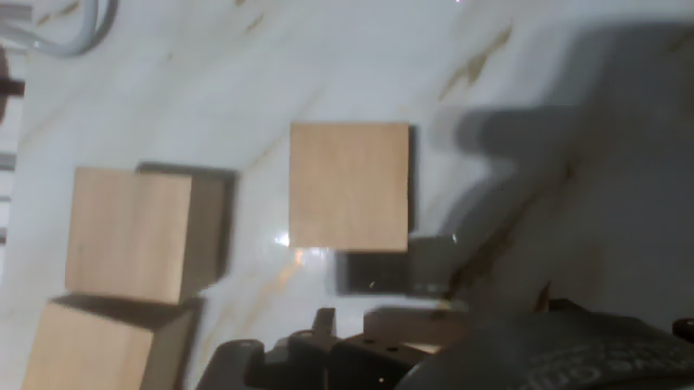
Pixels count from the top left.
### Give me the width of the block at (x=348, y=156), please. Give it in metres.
That'd be about 0.056 metres.

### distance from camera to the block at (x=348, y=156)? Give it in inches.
It's about 9.3 inches away.

